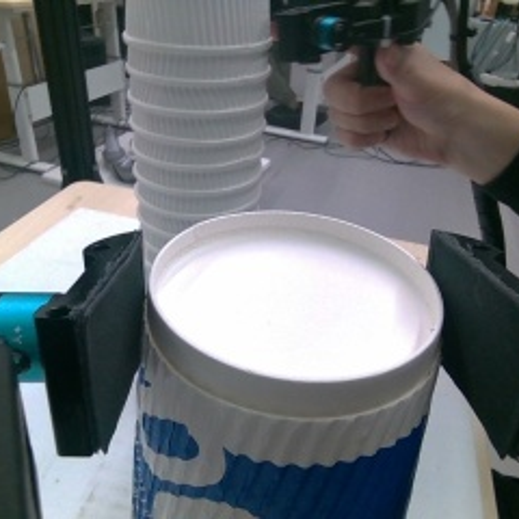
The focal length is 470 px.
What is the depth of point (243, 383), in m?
0.073
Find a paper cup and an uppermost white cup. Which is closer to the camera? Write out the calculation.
Paper cup: pixel (293, 310), depth ≈ 9.1 cm
Uppermost white cup: pixel (178, 22), depth ≈ 22.1 cm
Compare the depths: 9.1 < 22.1
Answer: paper cup
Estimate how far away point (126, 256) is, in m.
0.089
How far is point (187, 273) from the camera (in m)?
0.095
